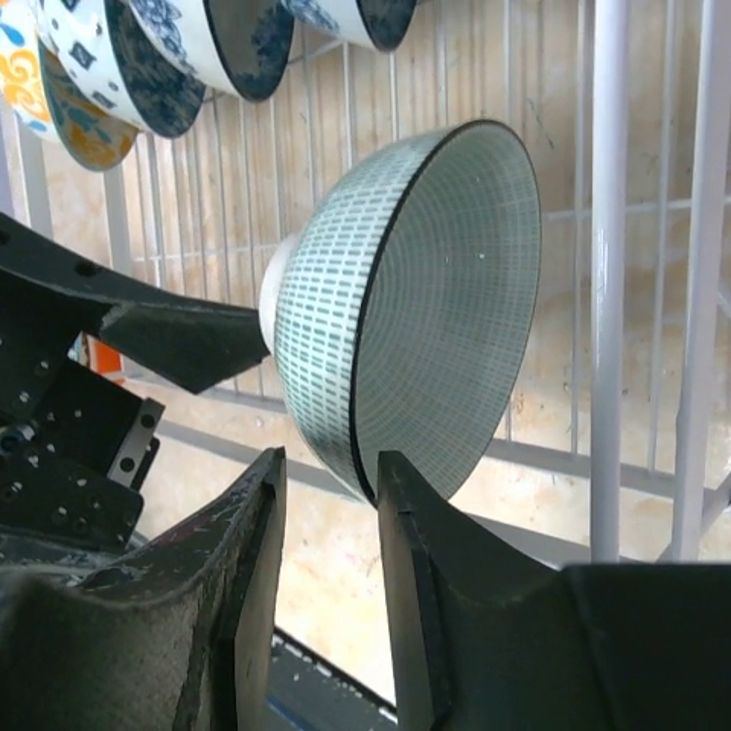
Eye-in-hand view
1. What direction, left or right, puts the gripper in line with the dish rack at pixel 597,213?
Right.
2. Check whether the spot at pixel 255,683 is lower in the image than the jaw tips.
Yes.
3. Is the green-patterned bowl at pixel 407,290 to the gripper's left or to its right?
Right.
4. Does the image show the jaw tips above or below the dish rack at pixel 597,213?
Below.
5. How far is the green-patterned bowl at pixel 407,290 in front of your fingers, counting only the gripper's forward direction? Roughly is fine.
Approx. 6 cm.
